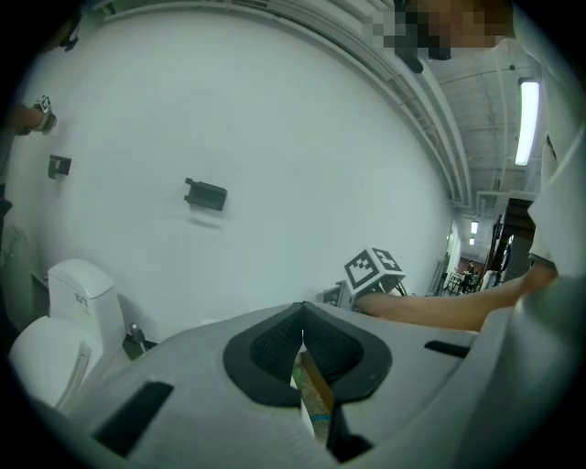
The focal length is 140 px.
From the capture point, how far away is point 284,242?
2.429 ft

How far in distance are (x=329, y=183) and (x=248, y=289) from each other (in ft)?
2.484

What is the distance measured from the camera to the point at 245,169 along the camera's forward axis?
59.7cm

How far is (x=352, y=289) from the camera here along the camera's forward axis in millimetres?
209

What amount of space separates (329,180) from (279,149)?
0.331m

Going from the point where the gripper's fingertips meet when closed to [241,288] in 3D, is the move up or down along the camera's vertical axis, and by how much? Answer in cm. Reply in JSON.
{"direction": "down", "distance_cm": 23.4}

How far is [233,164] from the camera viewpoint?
57.2 centimetres

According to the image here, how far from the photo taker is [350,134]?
776mm

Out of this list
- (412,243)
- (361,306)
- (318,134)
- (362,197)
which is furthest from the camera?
(412,243)

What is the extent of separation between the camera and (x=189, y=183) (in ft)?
1.463

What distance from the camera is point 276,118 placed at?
0.593 meters

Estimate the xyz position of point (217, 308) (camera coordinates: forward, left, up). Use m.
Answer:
(0.654, 0.445, -0.407)

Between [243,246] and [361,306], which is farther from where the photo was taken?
[243,246]

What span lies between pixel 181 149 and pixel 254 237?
1.805 feet

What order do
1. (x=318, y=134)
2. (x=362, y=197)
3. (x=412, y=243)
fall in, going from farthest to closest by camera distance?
(x=412, y=243), (x=362, y=197), (x=318, y=134)

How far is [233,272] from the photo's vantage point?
2.167 ft

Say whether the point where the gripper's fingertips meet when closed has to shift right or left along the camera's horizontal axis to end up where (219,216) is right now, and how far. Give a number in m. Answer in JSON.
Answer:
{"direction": "left", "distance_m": 0.373}

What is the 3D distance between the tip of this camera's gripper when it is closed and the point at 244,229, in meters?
0.607

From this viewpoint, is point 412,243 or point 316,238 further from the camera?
point 412,243

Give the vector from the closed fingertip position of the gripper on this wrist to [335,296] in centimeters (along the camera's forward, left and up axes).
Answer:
(14.3, -6.6, -6.7)

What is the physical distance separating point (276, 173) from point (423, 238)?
2057mm

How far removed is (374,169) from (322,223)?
0.619 metres

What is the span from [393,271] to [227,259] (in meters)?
0.676

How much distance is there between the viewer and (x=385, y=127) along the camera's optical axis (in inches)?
35.44

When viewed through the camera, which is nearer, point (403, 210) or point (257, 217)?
point (257, 217)

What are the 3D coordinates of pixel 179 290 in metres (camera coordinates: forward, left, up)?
(0.560, 0.609, -0.290)

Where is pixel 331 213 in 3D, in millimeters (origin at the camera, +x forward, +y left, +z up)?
(825, -209, 129)
